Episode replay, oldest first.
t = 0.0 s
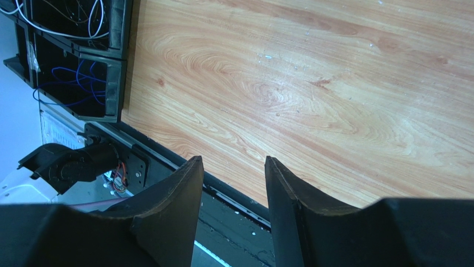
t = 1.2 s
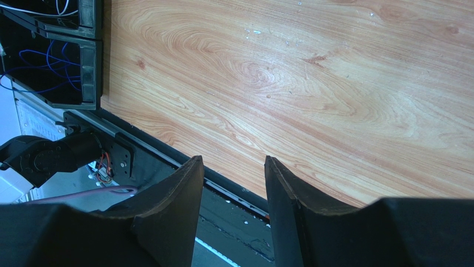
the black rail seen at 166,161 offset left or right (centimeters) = 12 to the left
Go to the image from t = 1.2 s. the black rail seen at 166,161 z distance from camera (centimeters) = 43
